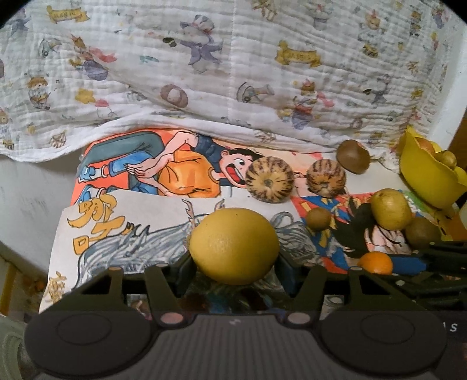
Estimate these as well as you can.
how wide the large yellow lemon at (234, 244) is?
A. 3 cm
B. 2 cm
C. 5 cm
C
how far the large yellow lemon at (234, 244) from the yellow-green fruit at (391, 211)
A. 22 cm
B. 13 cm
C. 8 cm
A
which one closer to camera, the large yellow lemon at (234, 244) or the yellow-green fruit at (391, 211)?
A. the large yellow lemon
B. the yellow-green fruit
A
